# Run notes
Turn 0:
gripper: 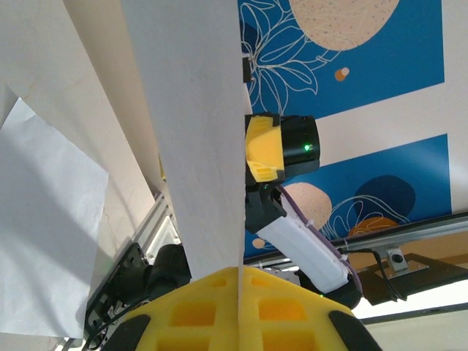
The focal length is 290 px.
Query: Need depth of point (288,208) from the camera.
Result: The depth is 43.5 centimeters.
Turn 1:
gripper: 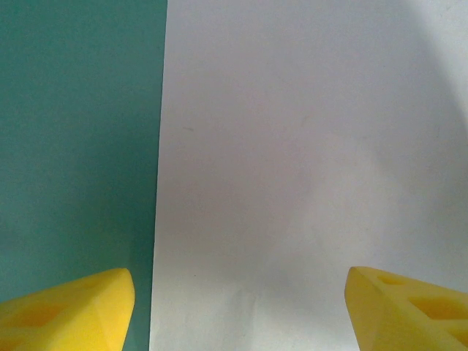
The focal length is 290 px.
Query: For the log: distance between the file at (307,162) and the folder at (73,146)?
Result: The distance is about 8.8 centimeters.
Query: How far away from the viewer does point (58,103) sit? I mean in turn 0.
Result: Looks like 49.9 centimeters.
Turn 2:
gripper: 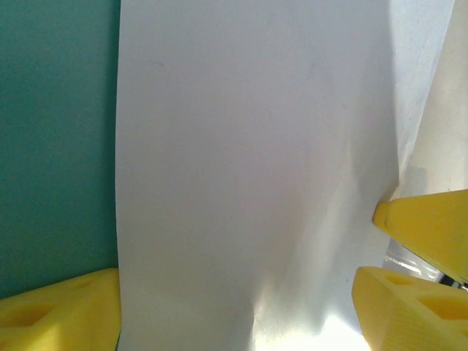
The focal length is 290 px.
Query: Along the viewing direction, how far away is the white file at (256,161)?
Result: Close to 11.6 centimeters.
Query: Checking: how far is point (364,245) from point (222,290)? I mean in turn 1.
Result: ~7.2 centimeters
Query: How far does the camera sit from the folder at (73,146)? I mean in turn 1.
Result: Approximately 9.3 centimeters.
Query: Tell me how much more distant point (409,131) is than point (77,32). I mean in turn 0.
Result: Just about 9.6 centimeters.
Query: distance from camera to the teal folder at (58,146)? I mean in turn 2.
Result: 7.4 centimeters from the camera.
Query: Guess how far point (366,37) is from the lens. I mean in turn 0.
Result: About 62.7 centimeters from the camera.
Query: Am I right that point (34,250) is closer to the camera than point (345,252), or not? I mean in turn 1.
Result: yes
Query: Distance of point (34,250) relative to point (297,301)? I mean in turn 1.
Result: Roughly 10.7 centimeters in a straight line.
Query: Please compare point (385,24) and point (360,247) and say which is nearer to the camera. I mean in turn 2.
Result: Closer: point (385,24)
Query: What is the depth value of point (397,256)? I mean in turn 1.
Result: That's 14.7 centimeters.
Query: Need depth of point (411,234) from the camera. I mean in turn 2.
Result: Around 12.3 centimeters.
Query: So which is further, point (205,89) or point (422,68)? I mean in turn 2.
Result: My answer is point (422,68).
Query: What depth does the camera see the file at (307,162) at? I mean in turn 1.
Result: Maybe 12.2 centimeters.
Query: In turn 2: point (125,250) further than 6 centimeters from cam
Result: yes
